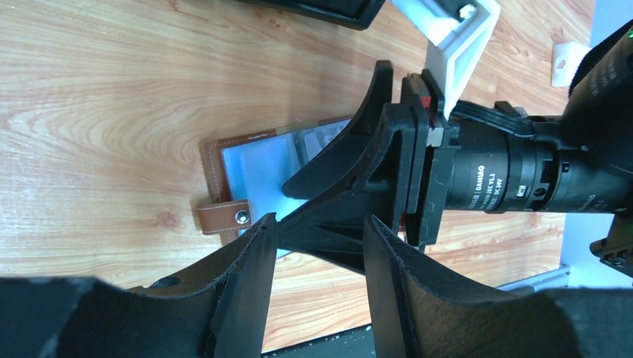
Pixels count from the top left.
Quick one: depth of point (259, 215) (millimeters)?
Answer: 237
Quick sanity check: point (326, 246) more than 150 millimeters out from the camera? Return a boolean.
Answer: true
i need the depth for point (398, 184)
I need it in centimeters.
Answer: 15.1
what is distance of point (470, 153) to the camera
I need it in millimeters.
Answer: 165
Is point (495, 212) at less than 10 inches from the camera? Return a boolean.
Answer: true
